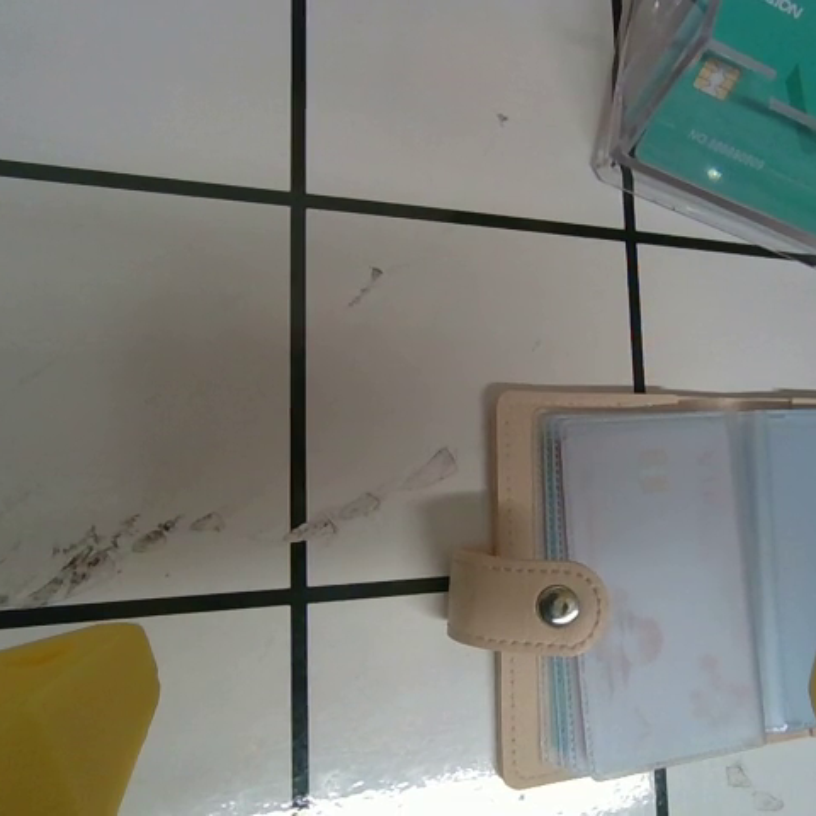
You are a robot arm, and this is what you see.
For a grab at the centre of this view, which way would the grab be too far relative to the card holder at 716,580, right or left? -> Left.
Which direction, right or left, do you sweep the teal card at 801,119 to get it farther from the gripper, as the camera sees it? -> Right.
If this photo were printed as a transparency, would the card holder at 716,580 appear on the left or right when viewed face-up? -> Right.
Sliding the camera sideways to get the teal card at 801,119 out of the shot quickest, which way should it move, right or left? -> Left.
